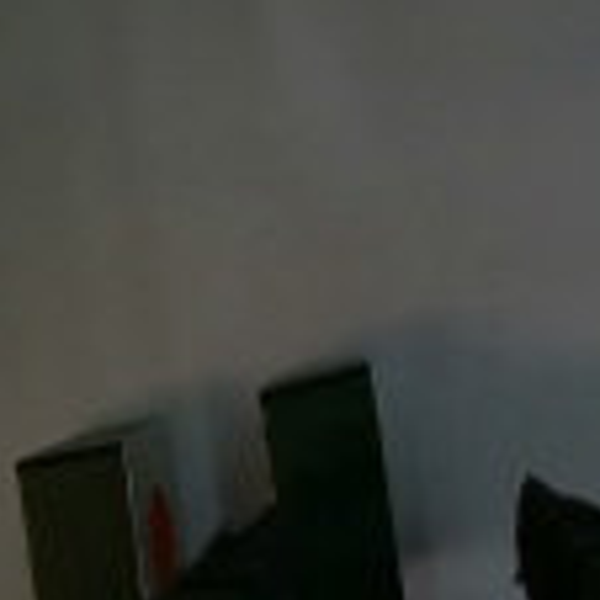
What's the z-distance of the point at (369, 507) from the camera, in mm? Estimated at 148 millimeters.
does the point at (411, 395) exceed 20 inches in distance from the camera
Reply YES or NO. NO
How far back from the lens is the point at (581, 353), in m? The camera is 0.183 meters from the point at (581, 353).
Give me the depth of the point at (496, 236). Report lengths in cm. 18.4 centimeters.
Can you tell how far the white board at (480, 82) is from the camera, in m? About 0.185 meters from the camera.
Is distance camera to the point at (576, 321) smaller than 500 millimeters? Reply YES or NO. YES
